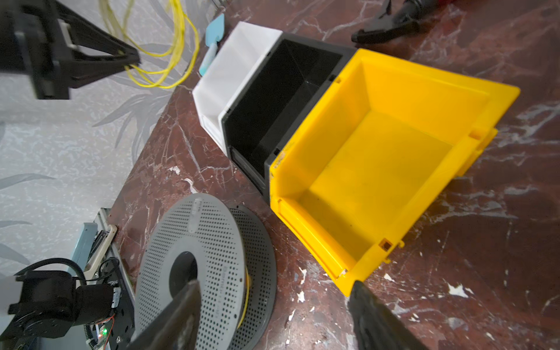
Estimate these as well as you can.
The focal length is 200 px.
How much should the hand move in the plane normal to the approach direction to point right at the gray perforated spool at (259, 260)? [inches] 0.6in to the left and 5.0in down
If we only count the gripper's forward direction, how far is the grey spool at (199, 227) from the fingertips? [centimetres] 13.9cm
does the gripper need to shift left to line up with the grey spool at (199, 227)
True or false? true
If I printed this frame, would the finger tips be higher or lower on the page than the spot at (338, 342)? higher
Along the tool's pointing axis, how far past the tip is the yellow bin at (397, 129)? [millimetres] 158mm
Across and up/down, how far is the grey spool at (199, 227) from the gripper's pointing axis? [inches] 3.6in to the left and 3.2in down
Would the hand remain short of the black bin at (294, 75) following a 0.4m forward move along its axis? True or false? false
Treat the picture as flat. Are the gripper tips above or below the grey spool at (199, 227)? below
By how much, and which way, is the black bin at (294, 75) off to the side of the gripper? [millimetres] 38mm to the right
